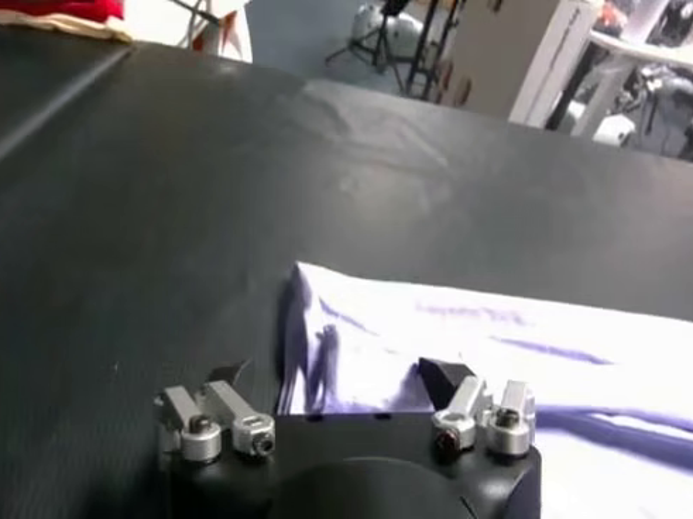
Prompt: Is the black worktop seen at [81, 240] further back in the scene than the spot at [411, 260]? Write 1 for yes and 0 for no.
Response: 0

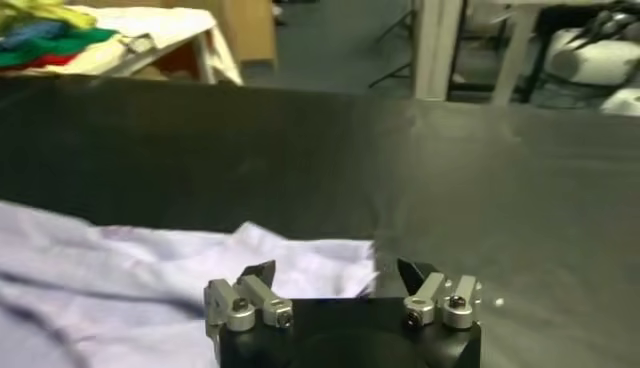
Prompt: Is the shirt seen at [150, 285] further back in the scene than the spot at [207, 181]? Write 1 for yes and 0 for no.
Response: 0

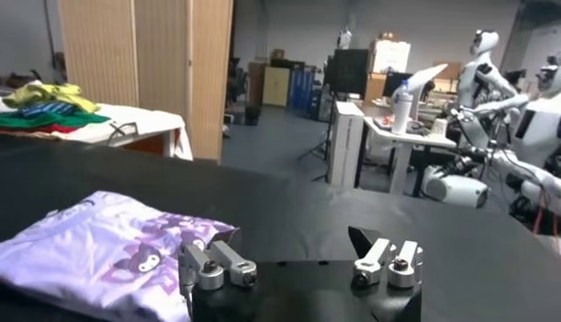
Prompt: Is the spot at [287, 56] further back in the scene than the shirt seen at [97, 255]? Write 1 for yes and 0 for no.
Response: 1

